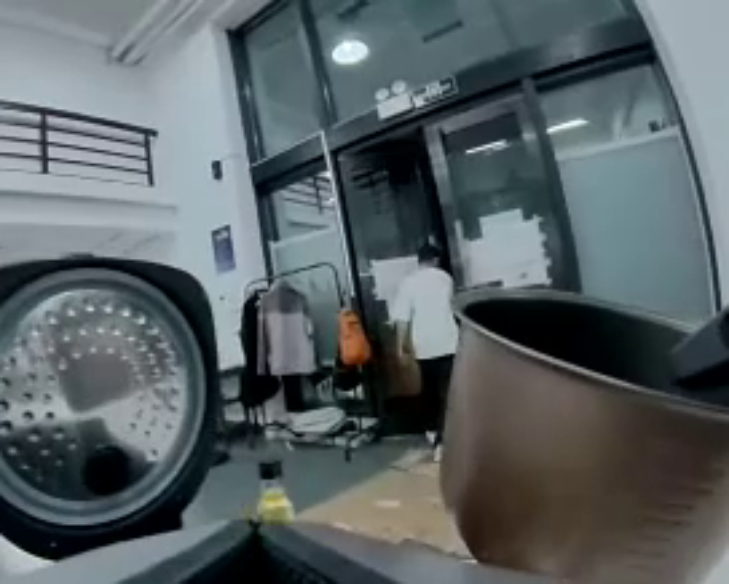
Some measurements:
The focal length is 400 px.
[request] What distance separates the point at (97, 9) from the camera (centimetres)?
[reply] In camera coordinates, the point at (97, 9) has a depth of 341.9 cm.
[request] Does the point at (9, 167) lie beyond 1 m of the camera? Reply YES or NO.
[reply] YES.
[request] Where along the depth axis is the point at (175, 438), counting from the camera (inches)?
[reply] In this image, the depth of the point at (175, 438) is roughly 14.1 in.
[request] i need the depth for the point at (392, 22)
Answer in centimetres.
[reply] The range from the camera to the point at (392, 22) is 330.8 cm.
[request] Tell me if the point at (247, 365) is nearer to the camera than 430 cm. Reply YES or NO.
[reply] YES.
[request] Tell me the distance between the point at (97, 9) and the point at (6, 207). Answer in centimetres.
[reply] The point at (97, 9) and the point at (6, 207) sit about 266.6 cm from each other.
